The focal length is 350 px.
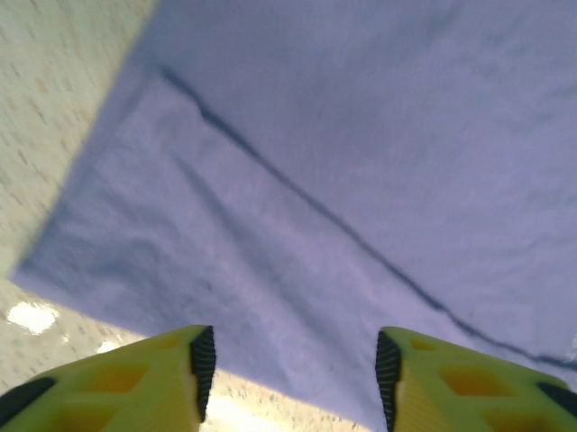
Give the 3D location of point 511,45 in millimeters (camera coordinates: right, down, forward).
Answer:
(161, -123, 250)

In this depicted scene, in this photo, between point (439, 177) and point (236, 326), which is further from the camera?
point (439, 177)

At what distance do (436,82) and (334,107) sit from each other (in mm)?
77

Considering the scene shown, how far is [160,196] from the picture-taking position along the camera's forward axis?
20.2 cm

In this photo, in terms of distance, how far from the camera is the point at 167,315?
0.683 feet

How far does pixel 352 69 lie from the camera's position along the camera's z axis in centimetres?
22.3

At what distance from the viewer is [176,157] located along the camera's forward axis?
0.202 meters

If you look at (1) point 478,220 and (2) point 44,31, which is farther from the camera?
(1) point 478,220

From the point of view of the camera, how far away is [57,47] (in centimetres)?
18.3

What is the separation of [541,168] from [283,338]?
231 mm

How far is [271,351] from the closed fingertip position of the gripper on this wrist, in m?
0.143

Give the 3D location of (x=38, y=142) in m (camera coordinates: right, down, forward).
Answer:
(-0.133, -0.039, 0.185)

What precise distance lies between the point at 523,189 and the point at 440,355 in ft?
0.806

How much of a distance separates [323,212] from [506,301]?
6.53 inches

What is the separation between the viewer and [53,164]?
0.187 metres

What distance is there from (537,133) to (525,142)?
0.013 meters

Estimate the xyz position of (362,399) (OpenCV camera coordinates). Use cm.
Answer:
(5.2, 12.9, 24.4)

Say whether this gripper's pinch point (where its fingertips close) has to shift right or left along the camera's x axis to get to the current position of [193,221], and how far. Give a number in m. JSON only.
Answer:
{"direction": "left", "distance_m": 0.057}

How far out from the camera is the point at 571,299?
0.283m

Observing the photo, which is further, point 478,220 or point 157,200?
point 478,220

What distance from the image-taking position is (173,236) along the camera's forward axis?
0.673 ft

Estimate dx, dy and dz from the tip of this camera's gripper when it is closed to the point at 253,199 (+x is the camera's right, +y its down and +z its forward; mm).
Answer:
(-22, -44, 122)

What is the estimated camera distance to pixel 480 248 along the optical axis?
10.15 inches

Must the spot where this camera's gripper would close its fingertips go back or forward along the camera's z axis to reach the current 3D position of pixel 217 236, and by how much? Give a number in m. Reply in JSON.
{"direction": "forward", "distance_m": 0.118}

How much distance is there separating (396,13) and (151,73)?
159 mm
